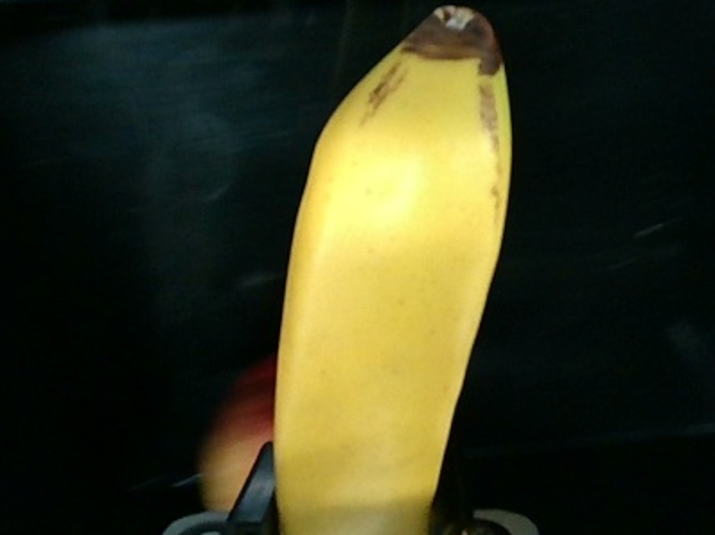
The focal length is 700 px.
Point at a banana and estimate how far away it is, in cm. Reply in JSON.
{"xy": [397, 230], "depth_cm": 11.1}
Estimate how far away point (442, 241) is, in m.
0.11
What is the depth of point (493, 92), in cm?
11.1
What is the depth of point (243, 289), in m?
0.29
